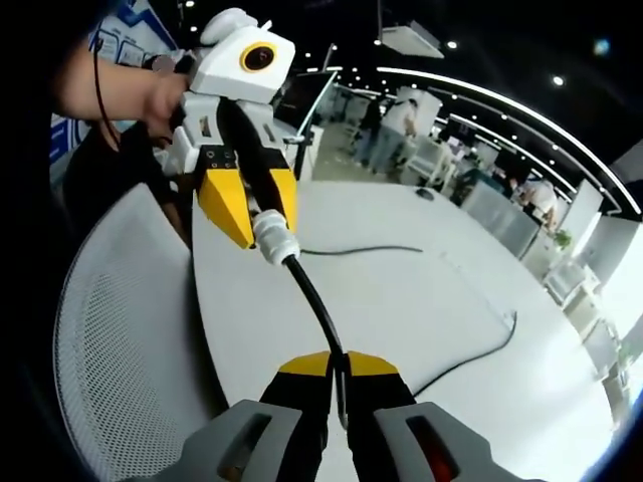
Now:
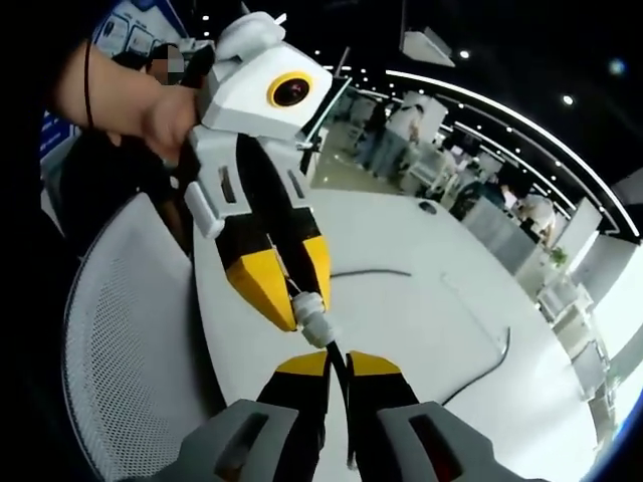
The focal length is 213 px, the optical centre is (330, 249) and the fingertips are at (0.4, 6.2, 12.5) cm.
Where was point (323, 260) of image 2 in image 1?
[288, 187]
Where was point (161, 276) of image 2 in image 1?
[159, 261]
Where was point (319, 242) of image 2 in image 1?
[287, 173]
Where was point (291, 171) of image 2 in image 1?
[267, 124]
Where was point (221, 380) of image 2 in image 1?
[221, 375]
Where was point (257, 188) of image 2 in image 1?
[234, 135]
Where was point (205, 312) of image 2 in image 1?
[202, 301]
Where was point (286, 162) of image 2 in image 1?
[262, 118]
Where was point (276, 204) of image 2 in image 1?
[249, 145]
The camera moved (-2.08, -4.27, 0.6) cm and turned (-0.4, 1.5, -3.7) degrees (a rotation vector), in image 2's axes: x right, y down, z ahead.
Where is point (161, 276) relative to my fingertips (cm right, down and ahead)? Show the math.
Match in image 1: (159, 261)
Lens distortion: too large to triangulate
Depth ≈ 22.9 cm
Right of the camera ≈ -24.1 cm
Down from the camera ≈ 3.8 cm
From the fingertips = (right, down, depth) − fingertips = (-24.1, 3.8, 22.9) − (0.4, 6.2, 12.5) = (-24.5, -2.4, 10.4) cm
Is that point where the fingertips would close? no
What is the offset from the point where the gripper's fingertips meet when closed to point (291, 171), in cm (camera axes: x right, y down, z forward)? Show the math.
Match in image 1: (267, 124)
Lens distortion: too large to triangulate
Depth ≈ 14.4 cm
Right of the camera ≈ -2.8 cm
Down from the camera ≈ -5.7 cm
From the fingertips = (right, down, depth) − fingertips = (-2.8, -5.7, 14.4) − (0.4, 6.2, 12.5) = (-3.2, -11.9, 1.9) cm
Is that point where the fingertips would close? no
